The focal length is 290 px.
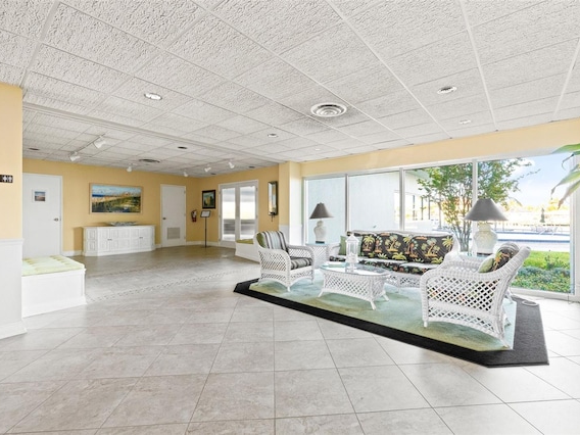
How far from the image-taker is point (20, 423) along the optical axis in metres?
1.77

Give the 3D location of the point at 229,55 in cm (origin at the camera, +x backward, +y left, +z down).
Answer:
(-254, 53, -141)

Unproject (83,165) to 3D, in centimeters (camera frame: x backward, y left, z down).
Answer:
(-851, 594, -149)

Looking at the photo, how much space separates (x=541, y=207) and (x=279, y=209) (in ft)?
18.2

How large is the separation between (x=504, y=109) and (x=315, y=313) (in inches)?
144

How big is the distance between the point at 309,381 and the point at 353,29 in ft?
8.75

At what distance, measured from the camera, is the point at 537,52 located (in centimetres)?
241

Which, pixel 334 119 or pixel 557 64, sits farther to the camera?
pixel 334 119

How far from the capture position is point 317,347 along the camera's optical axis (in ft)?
8.79

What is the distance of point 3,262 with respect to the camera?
3.08 meters

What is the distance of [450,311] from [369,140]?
3.46 metres

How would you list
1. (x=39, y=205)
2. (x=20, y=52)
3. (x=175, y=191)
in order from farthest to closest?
(x=175, y=191)
(x=39, y=205)
(x=20, y=52)

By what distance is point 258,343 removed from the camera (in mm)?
2779

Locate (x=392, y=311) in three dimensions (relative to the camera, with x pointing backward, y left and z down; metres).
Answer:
(-3.56, -1.29, 1.18)

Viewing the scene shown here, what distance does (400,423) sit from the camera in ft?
5.56

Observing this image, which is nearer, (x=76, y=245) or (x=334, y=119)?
(x=334, y=119)

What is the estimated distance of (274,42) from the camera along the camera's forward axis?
234cm

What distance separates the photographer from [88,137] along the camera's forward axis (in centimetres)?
533

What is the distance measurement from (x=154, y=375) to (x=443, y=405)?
208 cm

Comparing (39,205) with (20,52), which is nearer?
(20,52)

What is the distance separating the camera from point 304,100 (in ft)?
11.6

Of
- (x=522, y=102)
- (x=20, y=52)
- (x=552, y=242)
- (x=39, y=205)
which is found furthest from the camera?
(x=39, y=205)

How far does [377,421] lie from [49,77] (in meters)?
4.16
